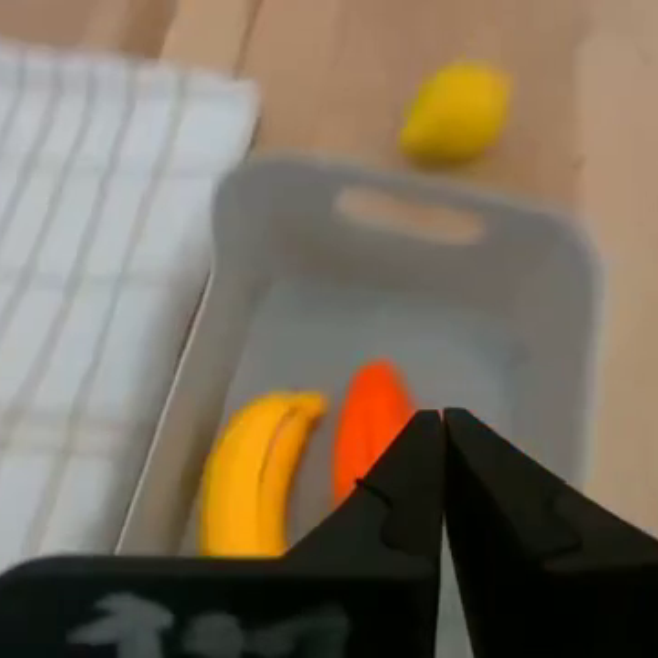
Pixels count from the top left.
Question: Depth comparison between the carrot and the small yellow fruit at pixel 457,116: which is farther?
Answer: the small yellow fruit

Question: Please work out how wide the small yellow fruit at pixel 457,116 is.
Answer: approx. 4.5 centimeters

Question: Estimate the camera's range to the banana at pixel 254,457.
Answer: approx. 22.7 centimeters

